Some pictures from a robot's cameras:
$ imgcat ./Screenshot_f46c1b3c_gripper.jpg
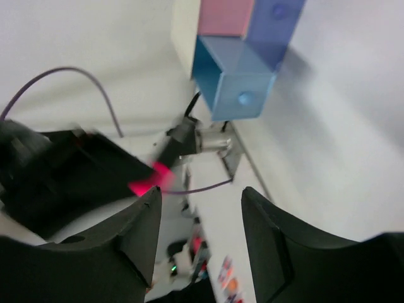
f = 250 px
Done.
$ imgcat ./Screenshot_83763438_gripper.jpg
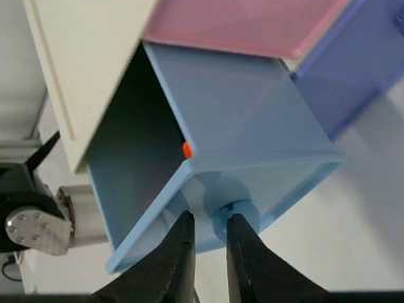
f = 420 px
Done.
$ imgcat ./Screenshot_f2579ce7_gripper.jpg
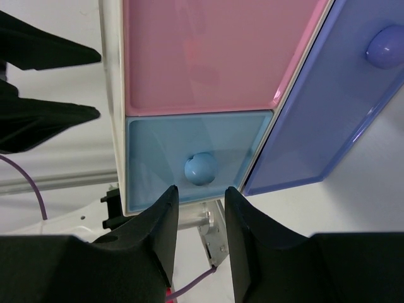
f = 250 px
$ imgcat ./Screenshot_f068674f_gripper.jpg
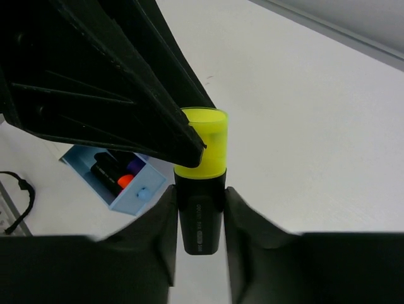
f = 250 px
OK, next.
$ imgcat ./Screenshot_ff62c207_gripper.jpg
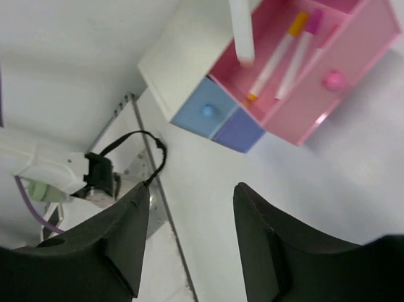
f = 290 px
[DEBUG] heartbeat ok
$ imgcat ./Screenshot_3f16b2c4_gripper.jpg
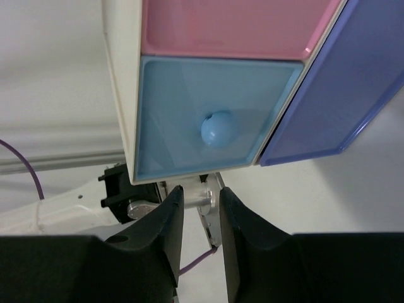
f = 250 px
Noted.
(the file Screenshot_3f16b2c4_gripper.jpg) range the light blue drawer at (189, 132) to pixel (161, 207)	40 millimetres
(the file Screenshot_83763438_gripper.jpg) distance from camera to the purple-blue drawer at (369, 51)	192 millimetres
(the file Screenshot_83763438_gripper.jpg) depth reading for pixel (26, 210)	372 millimetres
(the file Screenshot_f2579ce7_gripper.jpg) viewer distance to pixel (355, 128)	164 millimetres
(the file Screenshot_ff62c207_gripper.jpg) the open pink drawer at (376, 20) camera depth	245 millimetres
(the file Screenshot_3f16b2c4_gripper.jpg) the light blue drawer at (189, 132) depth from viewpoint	125 millimetres
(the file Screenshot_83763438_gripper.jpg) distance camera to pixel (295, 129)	156 millimetres
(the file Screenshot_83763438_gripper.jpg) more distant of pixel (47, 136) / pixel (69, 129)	Pixel (47, 136)
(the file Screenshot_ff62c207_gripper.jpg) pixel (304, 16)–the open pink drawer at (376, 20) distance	111 millimetres
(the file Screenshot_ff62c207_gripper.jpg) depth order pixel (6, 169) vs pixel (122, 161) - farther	Pixel (122, 161)
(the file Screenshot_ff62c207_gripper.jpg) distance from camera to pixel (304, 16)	340 millimetres
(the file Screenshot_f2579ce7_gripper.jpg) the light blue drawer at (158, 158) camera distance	126 millimetres
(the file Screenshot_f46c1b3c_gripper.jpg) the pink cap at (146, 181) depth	227 millimetres
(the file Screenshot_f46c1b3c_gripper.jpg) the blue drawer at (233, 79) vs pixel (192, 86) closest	The blue drawer at (233, 79)
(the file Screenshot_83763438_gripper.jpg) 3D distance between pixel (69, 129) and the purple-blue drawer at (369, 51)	143 millimetres
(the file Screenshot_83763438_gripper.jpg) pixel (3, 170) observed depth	401 millimetres
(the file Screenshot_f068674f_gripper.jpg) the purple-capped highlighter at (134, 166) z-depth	379 millimetres
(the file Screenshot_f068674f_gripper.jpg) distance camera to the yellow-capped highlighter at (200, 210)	131 millimetres
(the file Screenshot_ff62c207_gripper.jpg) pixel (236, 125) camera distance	418 millimetres
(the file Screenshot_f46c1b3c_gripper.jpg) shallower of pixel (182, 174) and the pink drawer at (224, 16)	The pink drawer at (224, 16)
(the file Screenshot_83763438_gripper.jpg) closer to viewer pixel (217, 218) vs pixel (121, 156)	Pixel (217, 218)
